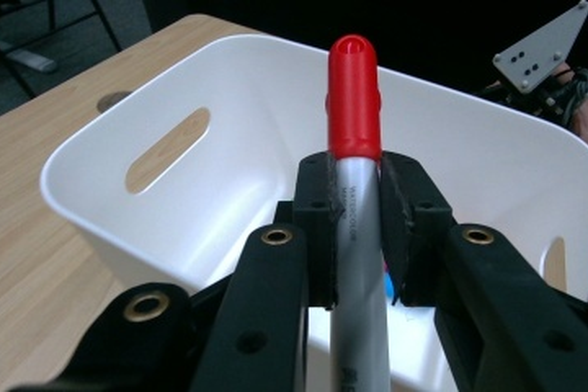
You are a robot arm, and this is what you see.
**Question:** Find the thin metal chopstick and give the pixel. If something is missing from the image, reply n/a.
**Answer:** n/a

